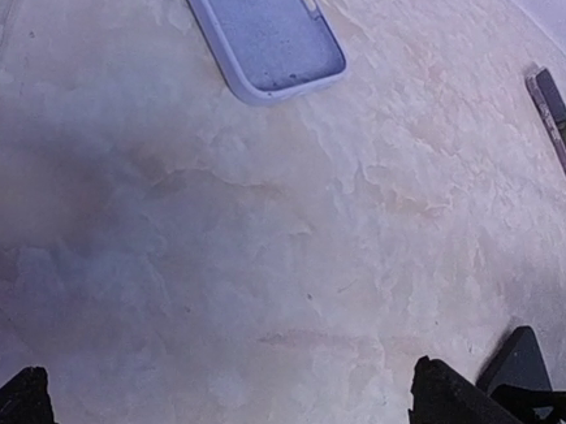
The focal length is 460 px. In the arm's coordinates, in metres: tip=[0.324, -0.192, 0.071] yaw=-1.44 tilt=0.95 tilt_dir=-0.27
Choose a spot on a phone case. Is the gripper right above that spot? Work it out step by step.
Phone case: at (272, 42)
Going straight down, the gripper lands at: (141, 375)
Offset right in the image ~ 0.058 m
Offset up in the image ~ 0.154 m
Image right, in the arm's axes = (cos(yaw), sin(yaw)) = (cos(-1.44), sin(-1.44)) = (0.130, -0.991)
Image up, in the arm's axes = (-sin(yaw), cos(yaw)) = (0.991, 0.130)
Move = offset right * image right + offset up * image up = 0.058 * (0.130, -0.991) + 0.154 * (0.991, 0.130) = (0.160, -0.037) m
Target = tip + move = (0.324, -0.192) + (0.160, -0.037) = (0.484, -0.229) m
Distance to move = sqrt(0.160**2 + (-0.037)**2) = 0.164 m
Lined up (within 0.02 m)? 0.164 >= 0.02, so no
